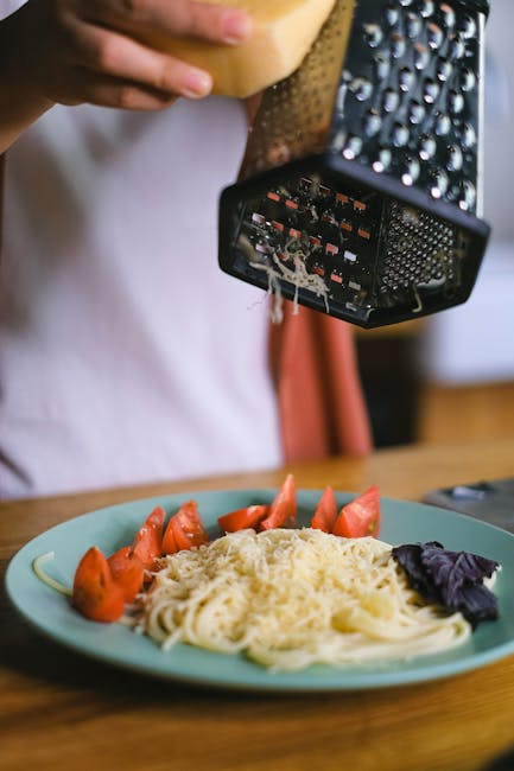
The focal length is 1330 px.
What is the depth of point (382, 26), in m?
0.64
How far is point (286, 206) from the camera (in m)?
0.69
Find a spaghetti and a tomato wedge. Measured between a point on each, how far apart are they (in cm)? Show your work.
Spaghetti: at (296, 601), depth: about 67.3 cm
Tomato wedge: at (96, 588), depth: about 67.5 cm
Offset in the image plane: about 10.1 cm
Depth offset = 67.5 - 67.3 = 0.2 cm
Straight-line distance = sqrt(offset in the image plane^2 + depth offset^2) = sqrt(10.1^2 + 0.2^2) = 10.1 cm
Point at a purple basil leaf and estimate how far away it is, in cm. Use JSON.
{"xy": [450, 579], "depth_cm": 70.0}
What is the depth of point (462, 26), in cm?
67.1
